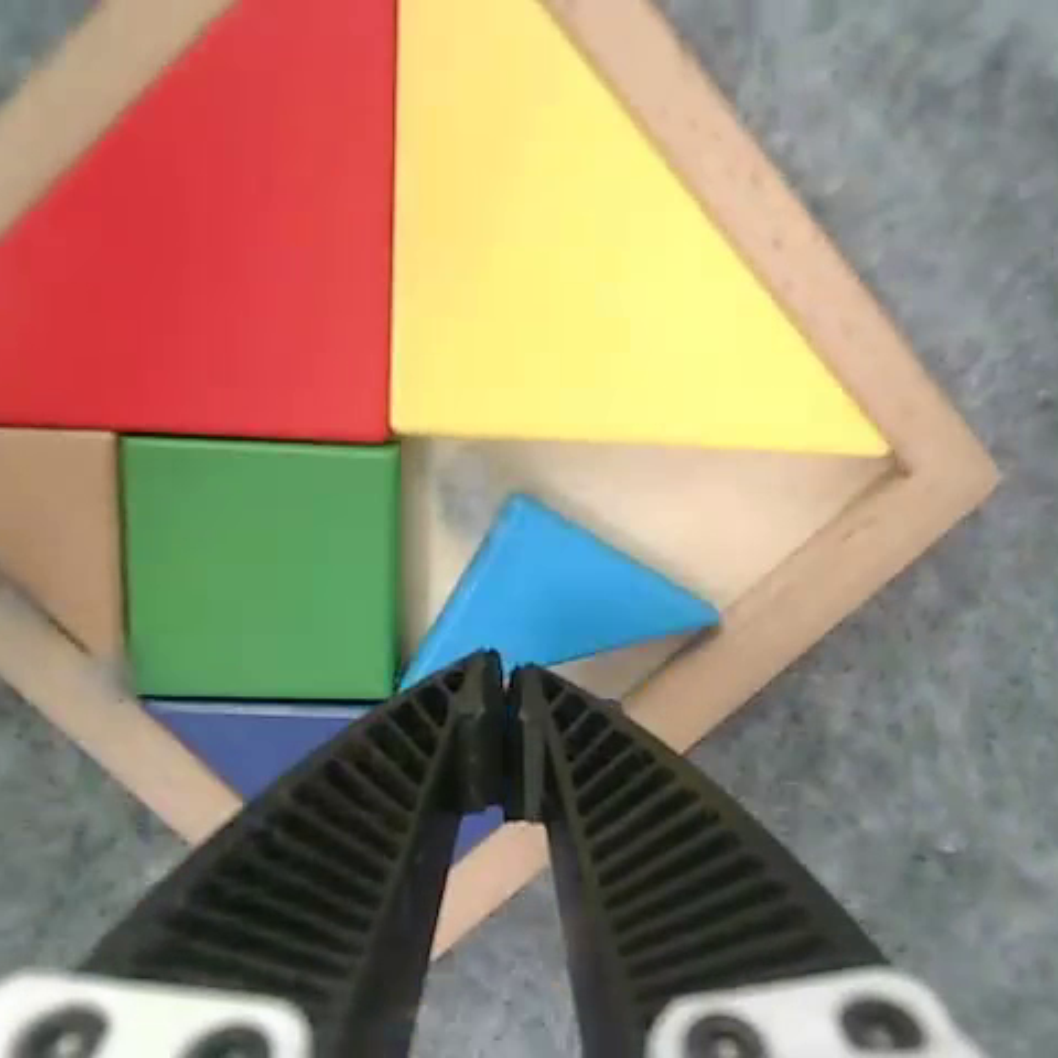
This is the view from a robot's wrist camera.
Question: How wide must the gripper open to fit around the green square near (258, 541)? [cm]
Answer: About 3.6cm.

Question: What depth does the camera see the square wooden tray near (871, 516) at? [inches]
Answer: About 5.7in.

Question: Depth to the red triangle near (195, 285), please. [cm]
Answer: About 12.8cm.

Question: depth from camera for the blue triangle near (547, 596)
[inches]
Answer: About 5.6in.

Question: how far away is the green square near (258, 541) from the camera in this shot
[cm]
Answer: About 13.5cm.

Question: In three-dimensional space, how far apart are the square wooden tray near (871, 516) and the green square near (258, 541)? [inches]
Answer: About 3.4in.

